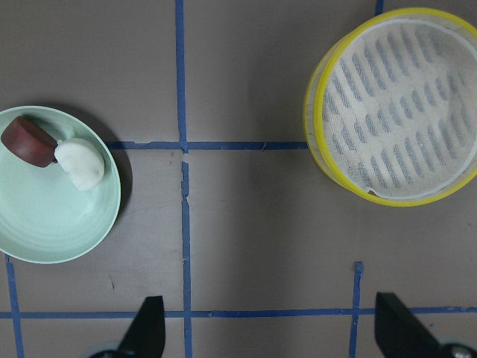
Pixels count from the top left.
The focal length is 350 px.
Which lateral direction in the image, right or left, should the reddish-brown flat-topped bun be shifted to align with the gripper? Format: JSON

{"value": "right"}

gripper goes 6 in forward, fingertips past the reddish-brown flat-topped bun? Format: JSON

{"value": false}

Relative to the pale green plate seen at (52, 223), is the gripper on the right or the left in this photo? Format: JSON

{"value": "right"}

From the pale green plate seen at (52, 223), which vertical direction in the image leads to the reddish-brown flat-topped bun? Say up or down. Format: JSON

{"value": "up"}

